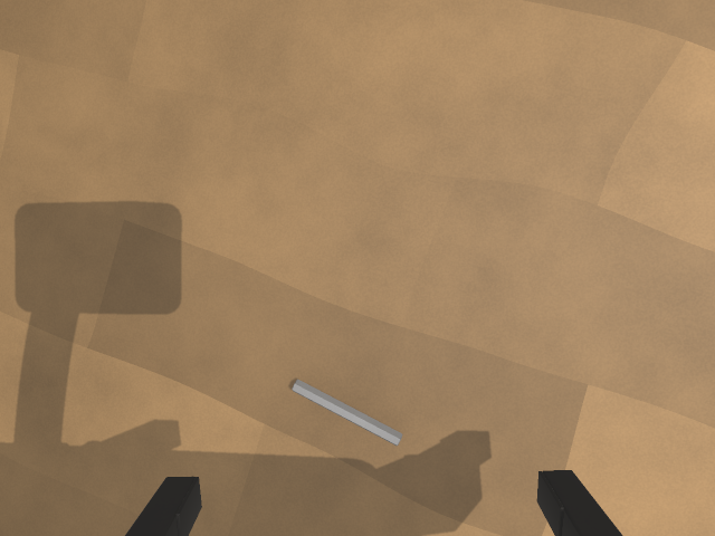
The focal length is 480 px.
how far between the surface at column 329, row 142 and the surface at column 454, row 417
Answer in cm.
I get 11.2 cm.
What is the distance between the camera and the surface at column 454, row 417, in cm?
Estimated at 17.5 cm.
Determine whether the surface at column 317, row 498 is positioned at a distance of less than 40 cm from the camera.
Yep.
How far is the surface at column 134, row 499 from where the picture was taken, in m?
Approximately 0.202 m.
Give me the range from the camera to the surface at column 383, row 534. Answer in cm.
That's 18.2 cm.
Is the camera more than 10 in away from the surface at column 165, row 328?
Nope.
